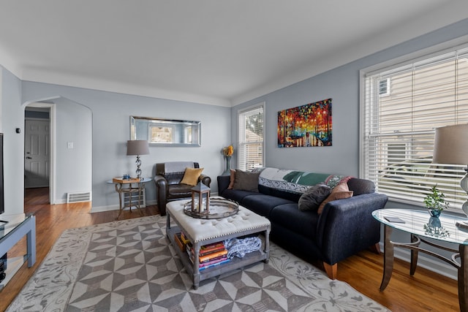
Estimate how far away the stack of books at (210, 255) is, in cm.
186.0
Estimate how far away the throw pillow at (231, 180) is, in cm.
382.8
